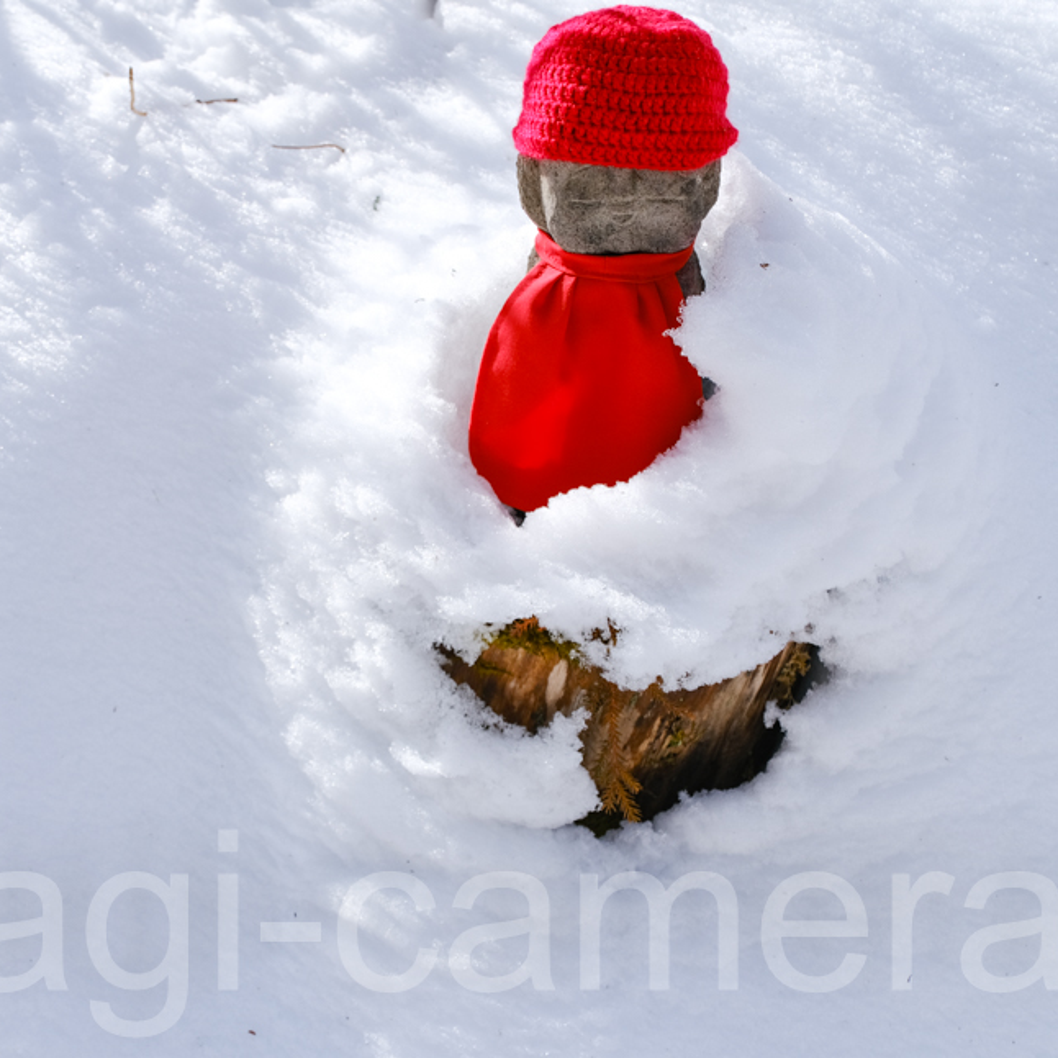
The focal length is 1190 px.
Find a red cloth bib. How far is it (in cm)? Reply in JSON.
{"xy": [582, 377], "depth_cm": 87.0}
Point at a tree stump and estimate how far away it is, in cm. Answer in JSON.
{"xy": [642, 719], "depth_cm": 94.9}
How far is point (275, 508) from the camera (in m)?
1.038
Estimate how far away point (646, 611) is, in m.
0.867
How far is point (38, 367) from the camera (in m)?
1.089
